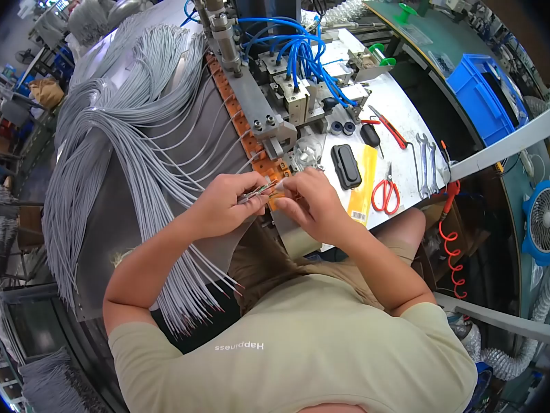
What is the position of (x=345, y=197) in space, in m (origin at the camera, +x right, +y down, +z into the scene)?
(0.164, -0.021, 0.474)

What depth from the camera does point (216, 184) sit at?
26.5cm

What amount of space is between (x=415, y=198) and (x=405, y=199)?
0.112ft

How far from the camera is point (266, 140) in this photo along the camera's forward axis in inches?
13.31

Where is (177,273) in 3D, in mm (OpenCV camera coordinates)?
(-175, 122, 341)

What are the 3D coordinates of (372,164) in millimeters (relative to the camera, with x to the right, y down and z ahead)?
(244, -106, 485)

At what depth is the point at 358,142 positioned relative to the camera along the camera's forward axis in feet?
1.63

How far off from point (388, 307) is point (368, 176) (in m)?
0.31

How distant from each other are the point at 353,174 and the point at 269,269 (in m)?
0.32

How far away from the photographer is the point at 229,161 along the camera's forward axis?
38.5 cm

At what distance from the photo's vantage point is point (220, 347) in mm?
214

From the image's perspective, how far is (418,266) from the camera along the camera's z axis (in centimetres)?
79.2

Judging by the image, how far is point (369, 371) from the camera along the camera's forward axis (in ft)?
0.51

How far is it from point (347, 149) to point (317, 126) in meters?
0.10

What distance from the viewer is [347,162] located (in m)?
0.46

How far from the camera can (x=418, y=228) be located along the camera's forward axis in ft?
1.84

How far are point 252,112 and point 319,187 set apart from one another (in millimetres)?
149

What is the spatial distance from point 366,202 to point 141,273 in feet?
1.59
